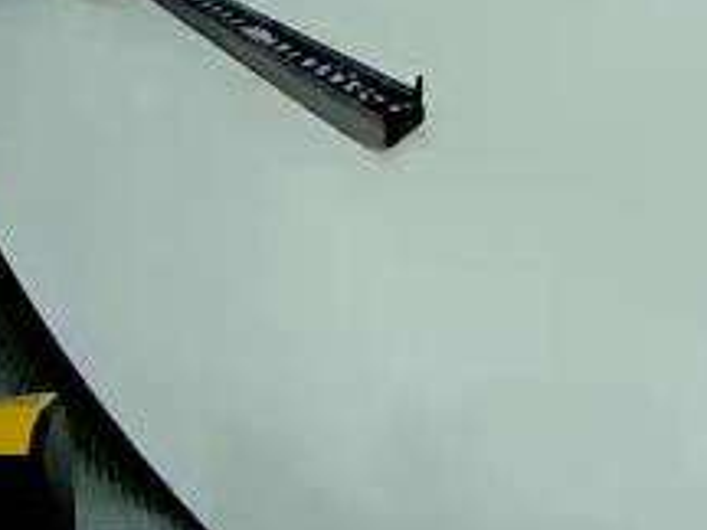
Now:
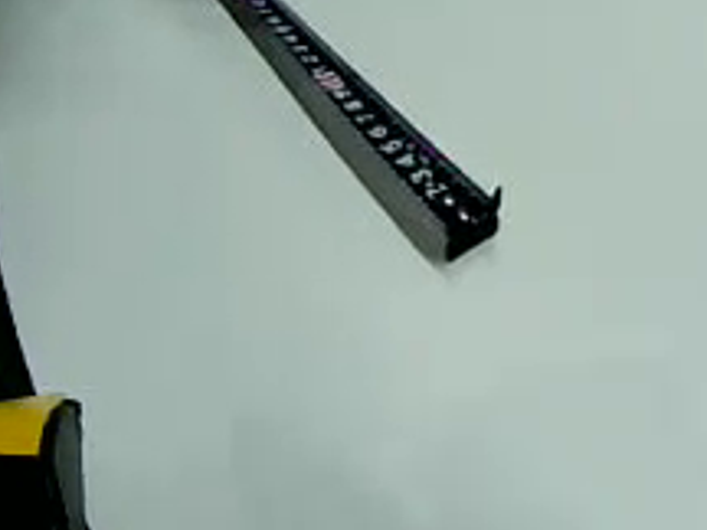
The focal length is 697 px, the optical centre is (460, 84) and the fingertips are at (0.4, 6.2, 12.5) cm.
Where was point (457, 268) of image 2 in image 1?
[396, 152]
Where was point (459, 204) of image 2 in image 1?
[389, 99]
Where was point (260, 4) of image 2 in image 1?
out of view
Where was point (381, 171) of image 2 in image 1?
[316, 91]
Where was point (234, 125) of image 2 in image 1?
[180, 86]
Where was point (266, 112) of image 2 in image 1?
[205, 73]
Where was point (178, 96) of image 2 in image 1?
[126, 75]
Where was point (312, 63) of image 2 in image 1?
[239, 24]
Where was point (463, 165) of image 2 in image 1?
[385, 71]
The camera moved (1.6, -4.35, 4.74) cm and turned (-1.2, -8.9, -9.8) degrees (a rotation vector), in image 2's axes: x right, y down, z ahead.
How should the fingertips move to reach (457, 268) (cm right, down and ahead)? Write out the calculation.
Match in image 1: (396, 152)
Lens distortion: small
Corrected for the turn = (396, 152) rotated by (1.2, 8.9, 9.8) degrees = (495, 135)
Disparity in y = 135 - 268 = -133 px
Pixels from centre = 135 - 84 = 51 px
Depth = (focal length · move down - pixels from centre · move ahead) / disparity = (697 · (-4.35) - 51 · 4.74) / (-133) = (-3031.95 - 241.74) / (-133) = -3273.69 / (-133) = 24.6 cm
Right of the camera ≈ -0.1 cm
Down from the camera ≈ 6.7 cm
From the fingertips = (right, down, depth) - fingertips = (-0.1, 6.7, 24.6) - (0.4, 6.2, 12.5) = (-0.5, 0.5, 12.1) cm
Between the fingers? no
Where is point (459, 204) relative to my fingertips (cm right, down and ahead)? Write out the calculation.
Match in image 1: (389, 99)
Lens distortion: small
Corrected for the turn = (389, 99) rotated by (1.2, 8.9, 9.8) degrees = (497, 81)
Disparity in y = 81 - 204 = -123 px
Pixels from centre = 81 - 84 = -3 px
Depth = (focal length · move down - pixels from centre · move ahead) / disparity = (697 · (-4.35) - (-3) · 4.74) / (-123) = (-3031.95 - (-14.22)) / (-123) = -3017.73 / (-123) = 24.5 cm
Right of the camera = (x - centre x) · depth / focal length = (459 - 460) · 24.5 / 697 = 0.0 cm
Down from the camera = (y - centre y) · depth / focal length = (204 - 84) · 24.5 / 697 = 4.2 cm
From the fingertips = (right, down, depth) - fingertips = (0.0, 4.2, 24.5) - (0.4, 6.2, 12.5) = (-0.4, -2.0, 12.0) cm
Between the fingers? no
